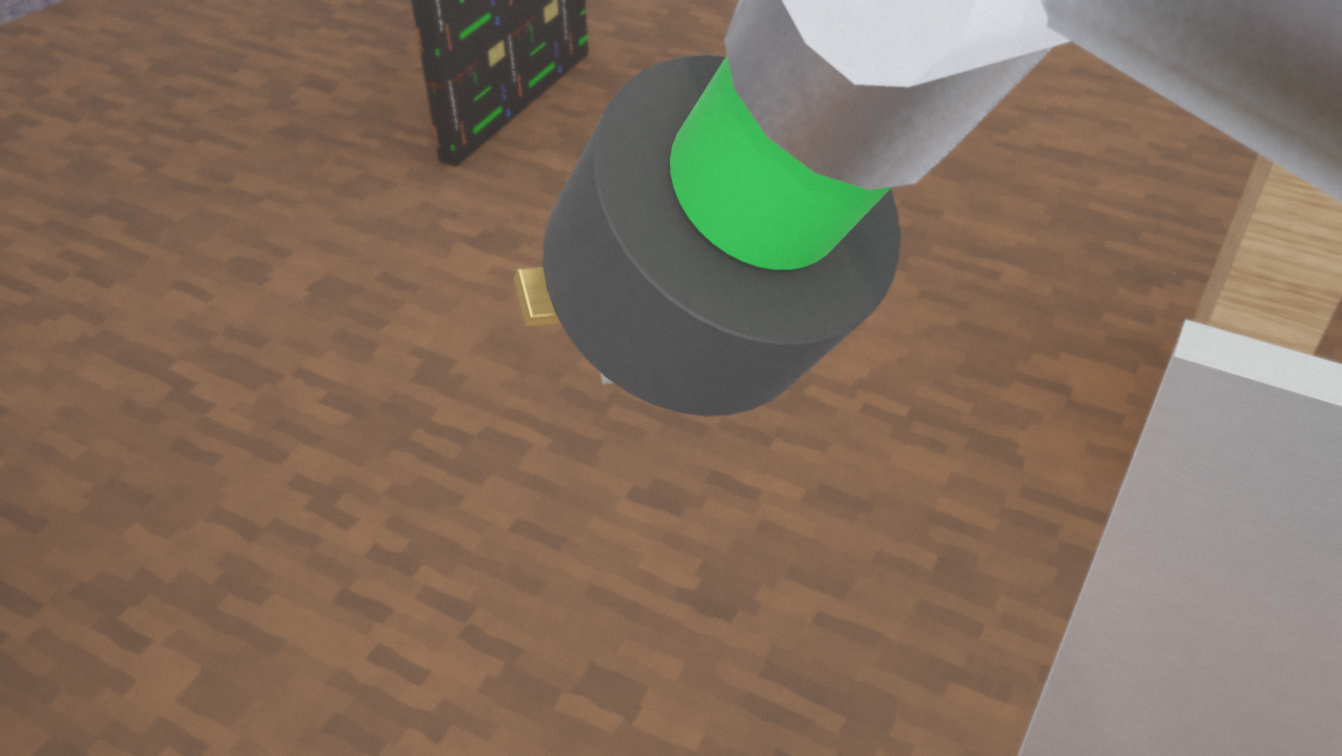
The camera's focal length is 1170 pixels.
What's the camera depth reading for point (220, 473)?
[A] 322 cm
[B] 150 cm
B
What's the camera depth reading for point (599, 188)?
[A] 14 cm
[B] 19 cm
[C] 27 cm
C
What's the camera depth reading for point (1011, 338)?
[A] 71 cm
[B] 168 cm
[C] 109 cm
B
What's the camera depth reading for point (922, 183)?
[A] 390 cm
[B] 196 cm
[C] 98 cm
B
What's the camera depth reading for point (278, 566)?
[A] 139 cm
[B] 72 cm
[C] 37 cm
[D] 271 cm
A
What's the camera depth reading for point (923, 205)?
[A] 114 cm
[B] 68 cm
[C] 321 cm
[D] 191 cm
D
